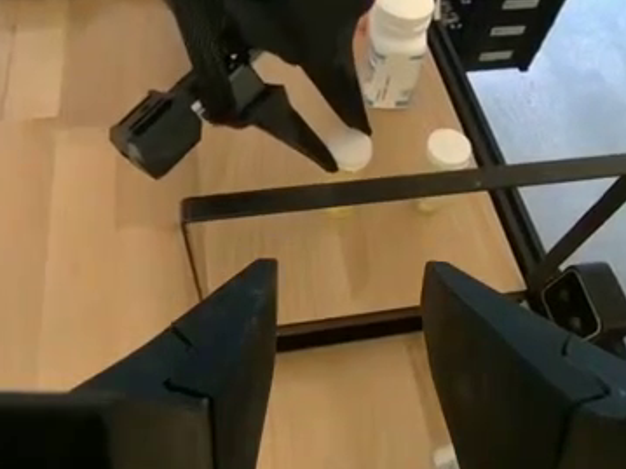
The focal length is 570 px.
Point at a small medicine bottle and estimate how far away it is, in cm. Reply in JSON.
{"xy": [403, 0], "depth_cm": 37.1}
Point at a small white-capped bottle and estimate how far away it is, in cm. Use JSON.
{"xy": [449, 143], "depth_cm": 34.1}
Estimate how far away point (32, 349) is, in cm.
35.9
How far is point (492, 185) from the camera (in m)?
0.24
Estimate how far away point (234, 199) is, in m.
0.22
